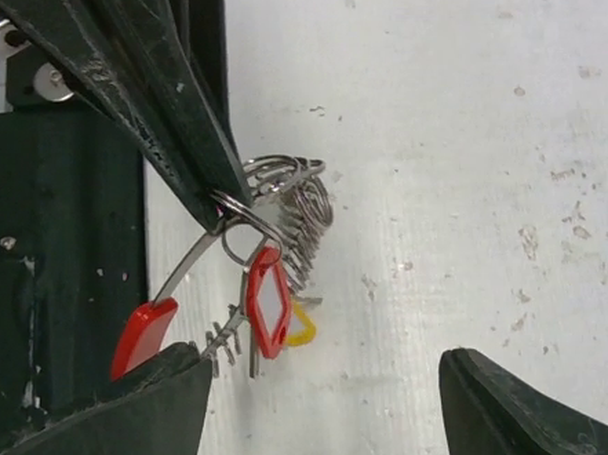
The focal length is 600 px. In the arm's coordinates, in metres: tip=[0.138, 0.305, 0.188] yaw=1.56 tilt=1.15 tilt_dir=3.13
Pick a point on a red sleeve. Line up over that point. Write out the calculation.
Red sleeve: pixel (144, 337)
Where the gripper would land: (326, 411)
Error right in the picture ≈ -0.050 m
Error up in the picture ≈ 0.008 m
Picture right, in the arm's axes = (cos(yaw), sin(yaw)) = (cos(1.56), sin(1.56)) = (0.011, 1.000)
Picture up, in the arm's axes = (-sin(yaw), cos(yaw)) = (-1.000, 0.011)
Move = error right · picture right + error up · picture up = -0.050 · (0.011, 1.000) + 0.008 · (-1.000, 0.011) = (-0.009, -0.050) m
Target = tip + move = (0.138, 0.305) + (-0.009, -0.050) = (0.129, 0.255) m
Length of the move = √((-0.009)² + (-0.050)²) = 0.051 m
Lined up before moving (within 0.02 m)? 0.051 ≥ 0.02, so no
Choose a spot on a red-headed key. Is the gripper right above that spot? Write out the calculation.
Red-headed key: pixel (269, 299)
Where the gripper would land: (326, 411)
Error right in the picture ≈ -0.016 m
Error up in the picture ≈ 0.023 m
Picture right, in the arm's axes = (cos(yaw), sin(yaw)) = (cos(1.56), sin(1.56)) = (0.011, 1.000)
Picture up, in the arm's axes = (-sin(yaw), cos(yaw)) = (-1.000, 0.011)
Move = error right · picture right + error up · picture up = -0.016 · (0.011, 1.000) + 0.023 · (-1.000, 0.011) = (-0.023, -0.016) m
Target = tip + move = (0.138, 0.305) + (-0.023, -0.016) = (0.115, 0.289) m
Length of the move = √((-0.023)² + (-0.016)²) = 0.028 m
Lined up (within 0.02 m)? 0.028 ≥ 0.02, so no
